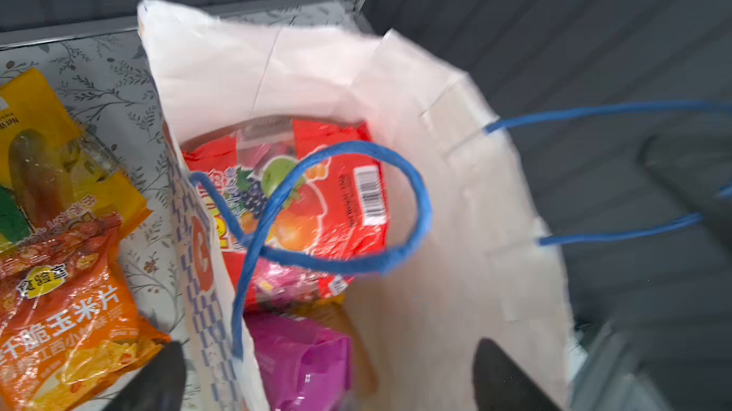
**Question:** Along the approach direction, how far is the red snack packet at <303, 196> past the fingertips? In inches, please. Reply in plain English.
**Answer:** Along the tool axis, the red snack packet at <303, 196> sits beyond the tool tip by 7.4 inches.

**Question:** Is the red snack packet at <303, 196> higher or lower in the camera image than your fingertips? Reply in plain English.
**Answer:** The red snack packet at <303, 196> is higher in the camera image.

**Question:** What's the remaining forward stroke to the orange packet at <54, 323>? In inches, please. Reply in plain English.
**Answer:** The orange packet at <54, 323> lies ahead of the gripper tips, along the gripper axis, by 5.7 inches.

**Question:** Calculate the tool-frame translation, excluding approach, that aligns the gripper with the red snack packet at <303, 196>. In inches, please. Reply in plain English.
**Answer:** To center the red snack packet at <303, 196> on the tool axis, the gripper moves 0.6 inches to the left and 2.8 inches down.

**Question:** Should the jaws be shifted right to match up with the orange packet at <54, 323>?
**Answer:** No.

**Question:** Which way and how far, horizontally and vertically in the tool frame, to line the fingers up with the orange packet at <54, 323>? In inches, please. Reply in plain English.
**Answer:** The sideways and vertical offset from the gripper's axis to the orange packet at <54, 323> is 8.6 inches to the left and 6.1 inches down.

